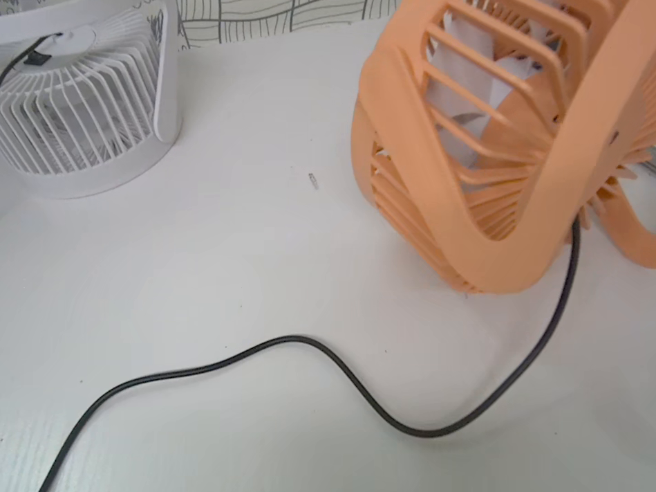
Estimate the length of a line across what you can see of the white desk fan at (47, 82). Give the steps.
Physical span ≈ 11.5 cm
Edges: (45, 6), (50, 196)
Span in pixels = sqrt((50 - 45)^2 + (196 - 6)^2) = 190 px
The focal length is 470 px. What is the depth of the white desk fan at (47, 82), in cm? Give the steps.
Distance = focal length * physical span / span in pixels = 470 * 11.5 / 190 = 28.4 cm
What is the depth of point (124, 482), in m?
0.199
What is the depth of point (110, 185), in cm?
32.2
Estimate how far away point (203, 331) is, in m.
0.241
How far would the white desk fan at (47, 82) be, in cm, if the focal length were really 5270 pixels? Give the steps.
Distance = focal length * physical span / span in pixels = 5270 * 11.5 / 190 = 319.0 cm
